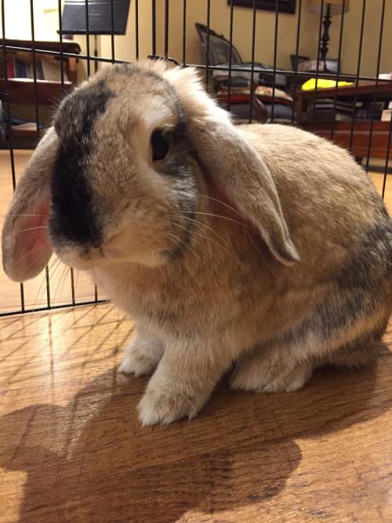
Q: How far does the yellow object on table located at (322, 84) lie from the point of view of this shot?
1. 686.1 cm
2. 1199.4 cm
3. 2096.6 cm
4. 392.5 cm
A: 4
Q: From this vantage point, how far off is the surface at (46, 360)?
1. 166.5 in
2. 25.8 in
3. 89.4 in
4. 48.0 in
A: 4
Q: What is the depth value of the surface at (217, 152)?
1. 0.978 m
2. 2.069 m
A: 1
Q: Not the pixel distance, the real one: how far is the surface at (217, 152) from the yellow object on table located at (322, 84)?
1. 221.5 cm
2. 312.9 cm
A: 2
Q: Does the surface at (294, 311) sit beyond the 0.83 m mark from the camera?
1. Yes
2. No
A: 1
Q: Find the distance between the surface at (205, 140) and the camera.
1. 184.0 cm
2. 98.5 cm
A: 2
